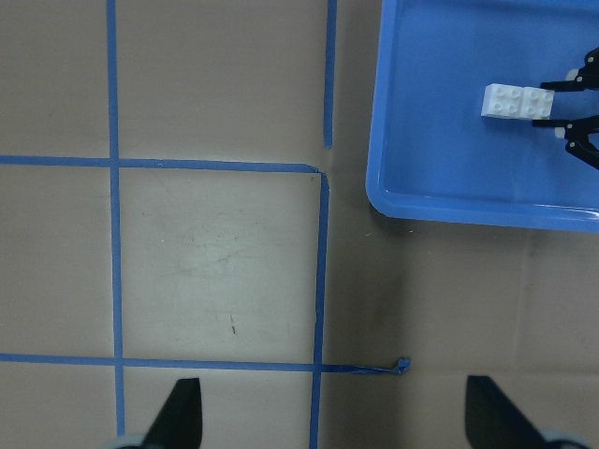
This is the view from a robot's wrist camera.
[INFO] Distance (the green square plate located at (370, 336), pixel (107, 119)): No green square plate in this image.
